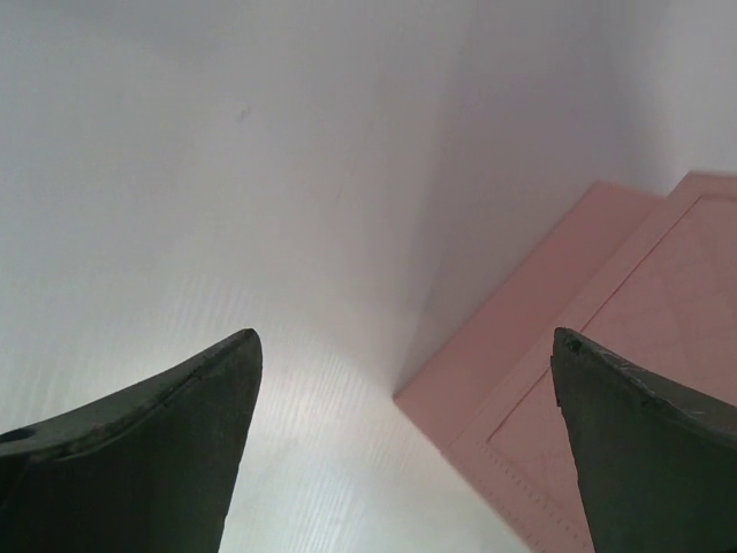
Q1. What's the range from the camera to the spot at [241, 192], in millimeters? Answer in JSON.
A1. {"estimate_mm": 234}

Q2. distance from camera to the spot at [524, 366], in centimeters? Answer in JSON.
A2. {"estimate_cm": 26.7}

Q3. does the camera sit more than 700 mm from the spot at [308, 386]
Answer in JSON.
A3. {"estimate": false}

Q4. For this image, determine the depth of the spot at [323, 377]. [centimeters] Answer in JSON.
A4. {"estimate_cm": 29.8}

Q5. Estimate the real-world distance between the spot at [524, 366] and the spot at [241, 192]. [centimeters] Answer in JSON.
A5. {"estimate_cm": 17.2}

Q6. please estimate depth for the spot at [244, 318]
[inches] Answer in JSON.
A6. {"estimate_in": 10.2}

